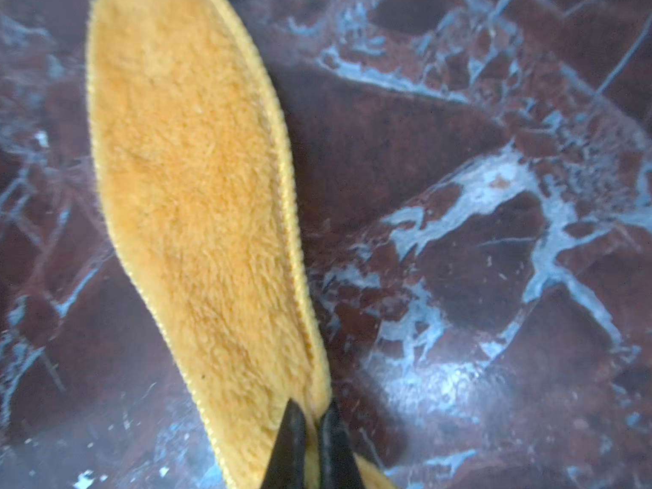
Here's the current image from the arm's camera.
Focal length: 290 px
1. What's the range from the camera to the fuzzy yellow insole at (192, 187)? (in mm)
106 mm
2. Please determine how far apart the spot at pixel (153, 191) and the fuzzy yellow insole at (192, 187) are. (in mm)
17 mm
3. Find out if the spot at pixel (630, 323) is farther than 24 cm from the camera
no
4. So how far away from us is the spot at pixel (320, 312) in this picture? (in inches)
4.6 in
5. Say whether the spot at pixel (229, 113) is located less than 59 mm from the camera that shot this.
no
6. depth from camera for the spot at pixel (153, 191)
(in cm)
10.9 cm
